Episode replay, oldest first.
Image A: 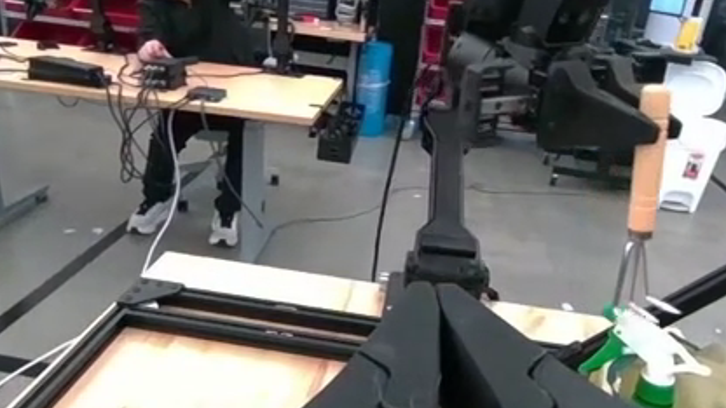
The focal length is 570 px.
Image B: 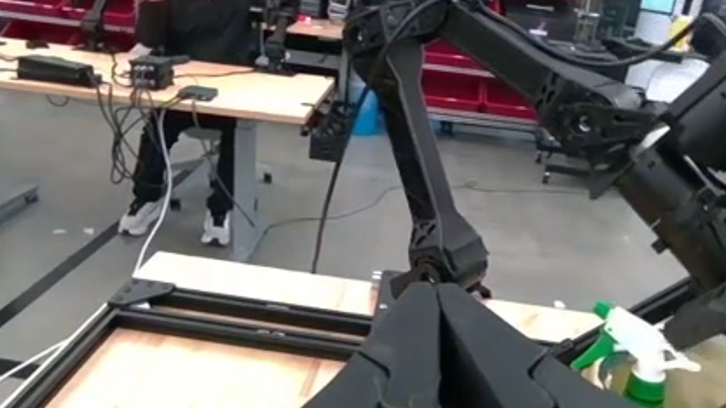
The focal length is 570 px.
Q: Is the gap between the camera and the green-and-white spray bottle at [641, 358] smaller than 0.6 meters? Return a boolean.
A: true
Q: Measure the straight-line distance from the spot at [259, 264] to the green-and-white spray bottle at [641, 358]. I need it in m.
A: I get 2.13 meters.
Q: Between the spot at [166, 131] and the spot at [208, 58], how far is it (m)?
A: Straight line: 0.37 meters.
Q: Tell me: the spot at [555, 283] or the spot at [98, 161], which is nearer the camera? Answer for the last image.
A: Closer: the spot at [555, 283]
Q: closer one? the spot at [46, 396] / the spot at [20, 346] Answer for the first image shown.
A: It looks like the spot at [46, 396] is nearer.
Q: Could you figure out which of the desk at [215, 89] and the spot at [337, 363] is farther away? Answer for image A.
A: I'd go with the desk at [215, 89].
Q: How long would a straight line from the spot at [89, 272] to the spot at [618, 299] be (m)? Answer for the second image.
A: ~2.29 meters
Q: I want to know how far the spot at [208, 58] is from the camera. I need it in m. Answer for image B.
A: 2.39 meters, roughly.
